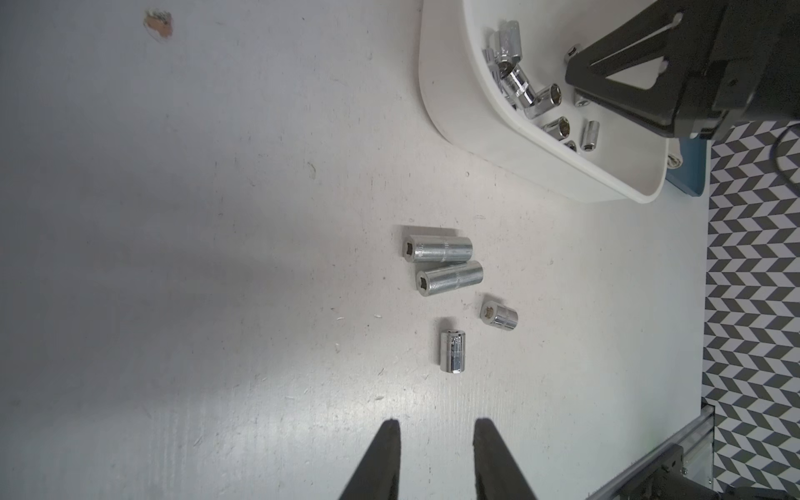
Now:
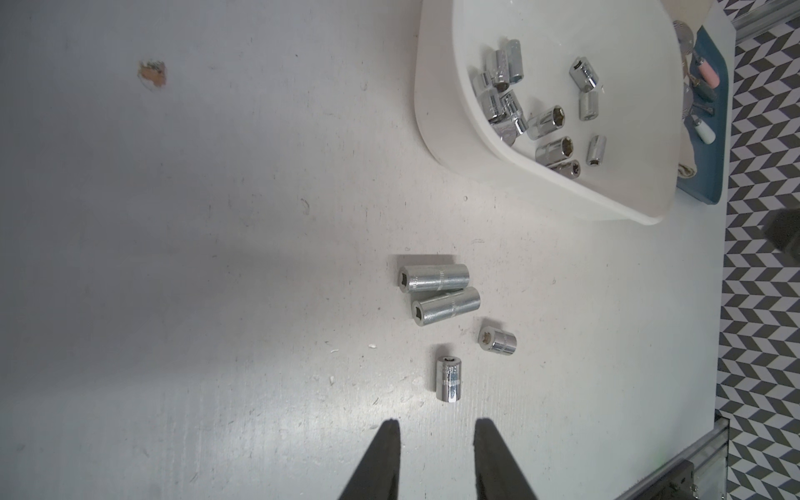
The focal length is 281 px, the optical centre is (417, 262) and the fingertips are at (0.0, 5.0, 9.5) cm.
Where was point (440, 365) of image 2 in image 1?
[445, 337]
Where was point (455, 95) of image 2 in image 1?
[465, 62]
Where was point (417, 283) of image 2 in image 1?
[423, 251]
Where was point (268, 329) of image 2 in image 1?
[274, 292]
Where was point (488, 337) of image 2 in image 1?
[491, 312]
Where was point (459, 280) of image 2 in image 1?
[462, 252]
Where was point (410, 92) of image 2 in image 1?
[414, 64]
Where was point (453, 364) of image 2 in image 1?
[458, 335]
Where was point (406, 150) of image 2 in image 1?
[410, 121]
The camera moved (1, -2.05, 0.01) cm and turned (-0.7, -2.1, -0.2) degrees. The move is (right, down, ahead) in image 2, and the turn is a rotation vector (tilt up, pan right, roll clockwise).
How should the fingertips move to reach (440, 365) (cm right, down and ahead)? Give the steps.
Same point in image 1: (445, 337)
Lens distortion: small
Without the rotation = (445, 337) rotated by (0.7, 2.1, 0.2) degrees = (455, 334)
Disparity in y = 334 − 365 = -31 px
Pixels from centre = 334 − 262 = 72 px
Depth = (focal length × move down − pixels from centre × move ahead) / disparity = (281 × (-2.05) − 72 × 0.01) / (-31) = (-576.05 − 0.72) / (-31) = -576.77 / (-31) = 18.6 cm
Right of the camera ≈ 1.5 cm
Down from the camera ≈ 6.4 cm
From the fingertips = (right, down, depth) − fingertips = (1.5, 6.4, 18.6) − (0.0, 5.0, 9.5) = (1.5, 1.4, 9.1) cm
Would closing now pinch that exact spot? no
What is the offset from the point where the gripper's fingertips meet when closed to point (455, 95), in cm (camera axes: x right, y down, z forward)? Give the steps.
Same point in image 1: (465, 62)
Lens distortion: small
Without the rotation = (465, 62) rotated by (0.7, 2.1, 0.2) degrees = (477, 56)
Disparity in y = 56 − 95 = -39 px
Pixels from centre = 56 − 262 = -206 px
Depth = (focal length × move down − pixels from centre × move ahead) / disparity = (281 × (-2.05) − (-206) × 0.01) / (-39) = (-576.05 − (-2.06)) / (-39) = -573.99 / (-39) = 14.7 cm
Right of the camera ≈ 1.9 cm
Down from the camera ≈ -8.3 cm
From the fingertips = (right, down, depth) − fingertips = (1.9, -8.3, 14.7) − (0.0, 5.0, 9.5) = (1.9, -13.3, 5.2) cm
Would closing now pinch that exact spot? no
